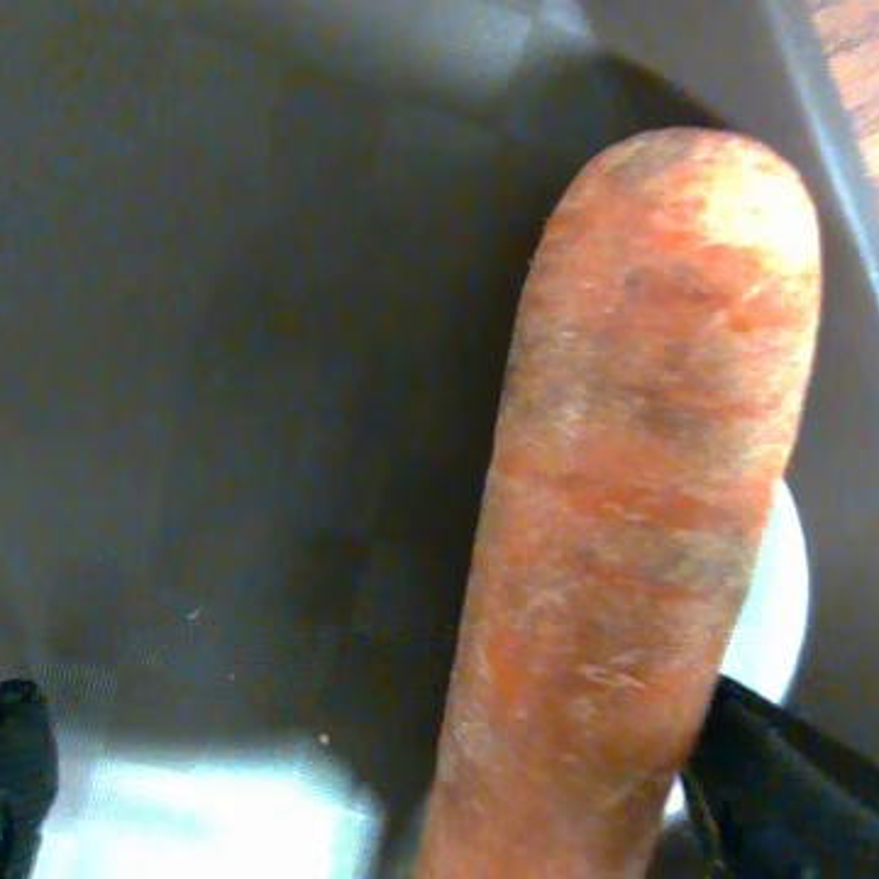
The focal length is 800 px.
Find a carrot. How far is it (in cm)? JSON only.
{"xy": [670, 306], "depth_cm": 6.6}
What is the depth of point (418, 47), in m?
0.086
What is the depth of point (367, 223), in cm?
9.0
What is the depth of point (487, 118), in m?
0.088
